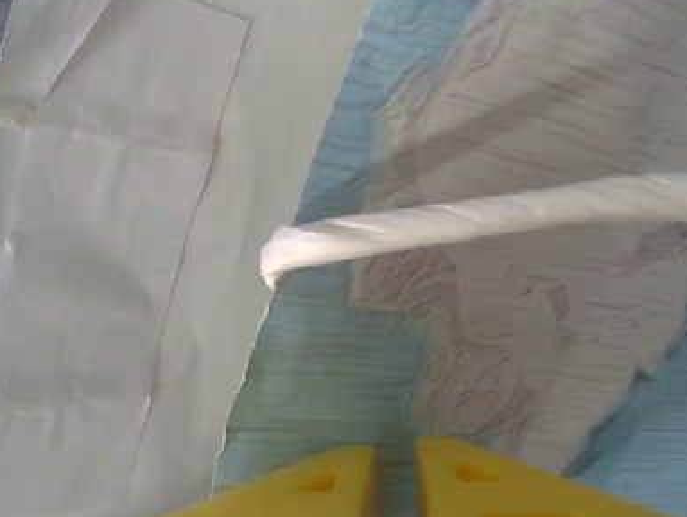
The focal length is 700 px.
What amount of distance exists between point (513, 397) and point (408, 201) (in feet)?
0.120

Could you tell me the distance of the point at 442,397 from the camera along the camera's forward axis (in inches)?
3.69

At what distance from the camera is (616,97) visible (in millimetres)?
93

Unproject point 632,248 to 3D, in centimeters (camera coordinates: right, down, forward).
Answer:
(4.4, -0.1, 10.3)

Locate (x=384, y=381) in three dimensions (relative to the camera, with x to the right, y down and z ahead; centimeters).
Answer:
(0.5, 1.5, 8.8)

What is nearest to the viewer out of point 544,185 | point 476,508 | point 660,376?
point 476,508

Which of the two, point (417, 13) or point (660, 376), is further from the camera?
point (660, 376)

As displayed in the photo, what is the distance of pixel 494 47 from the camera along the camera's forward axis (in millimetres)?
82

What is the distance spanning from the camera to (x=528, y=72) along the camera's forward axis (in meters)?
0.085

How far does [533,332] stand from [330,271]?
0.117ft

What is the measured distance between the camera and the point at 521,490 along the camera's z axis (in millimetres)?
75

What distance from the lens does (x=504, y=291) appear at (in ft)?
0.307

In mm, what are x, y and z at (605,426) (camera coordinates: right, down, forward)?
(44, 28, 117)

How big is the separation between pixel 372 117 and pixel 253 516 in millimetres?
44

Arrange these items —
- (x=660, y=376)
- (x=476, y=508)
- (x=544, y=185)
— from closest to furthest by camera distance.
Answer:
(x=476, y=508), (x=544, y=185), (x=660, y=376)

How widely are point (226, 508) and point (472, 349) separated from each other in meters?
0.037

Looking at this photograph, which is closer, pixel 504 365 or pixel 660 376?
pixel 504 365

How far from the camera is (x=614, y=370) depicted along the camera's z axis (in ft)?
0.370

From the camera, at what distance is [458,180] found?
0.086 metres

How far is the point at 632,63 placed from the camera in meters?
0.092

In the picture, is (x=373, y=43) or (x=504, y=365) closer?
(x=373, y=43)
